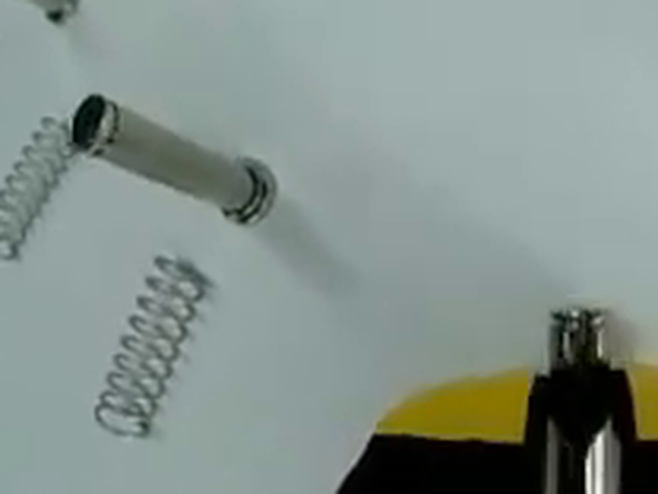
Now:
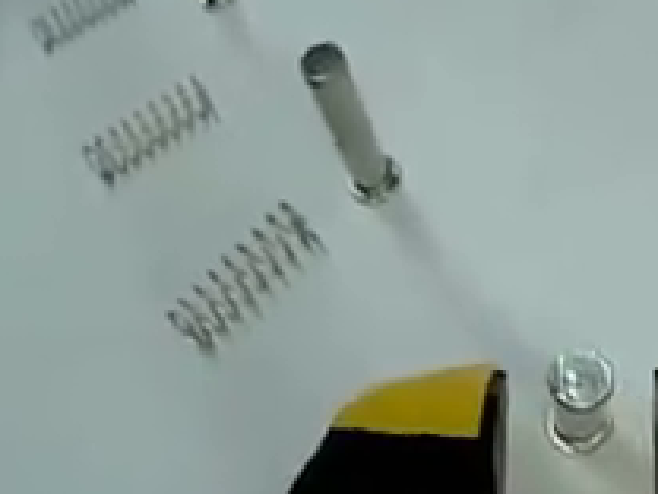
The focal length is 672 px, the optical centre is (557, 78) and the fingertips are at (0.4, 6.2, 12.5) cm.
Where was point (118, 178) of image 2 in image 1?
[21, 250]
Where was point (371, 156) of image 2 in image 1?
[230, 179]
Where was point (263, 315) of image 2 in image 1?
[181, 379]
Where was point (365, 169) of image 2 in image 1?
[229, 193]
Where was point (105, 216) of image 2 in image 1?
[23, 299]
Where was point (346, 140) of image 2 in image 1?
[190, 180]
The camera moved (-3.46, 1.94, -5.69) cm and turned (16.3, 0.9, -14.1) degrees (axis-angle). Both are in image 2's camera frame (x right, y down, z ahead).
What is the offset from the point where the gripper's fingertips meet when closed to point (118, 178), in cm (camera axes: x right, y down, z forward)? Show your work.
Same point in image 1: (21, 250)
Lens distortion: too large to triangulate
Depth by eye ≈ 20.0 cm
Right of the camera ≈ -15.6 cm
Down from the camera ≈ 3.6 cm
From the fingertips = (right, down, depth) − fingertips = (-15.6, 3.6, 20.0) − (0.4, 6.2, 12.5) = (-16.0, -2.6, 7.5) cm
Between the fingers? no
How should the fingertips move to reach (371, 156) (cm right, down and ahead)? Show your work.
Same point in image 1: (230, 179)
Lens distortion: too large to triangulate
Depth by eye ≈ 18.5 cm
Right of the camera ≈ -5.3 cm
Down from the camera ≈ 2.2 cm
From the fingertips = (right, down, depth) − fingertips = (-5.3, 2.2, 18.5) − (0.4, 6.2, 12.5) = (-5.7, -4.0, 6.0) cm
Between the fingers? no
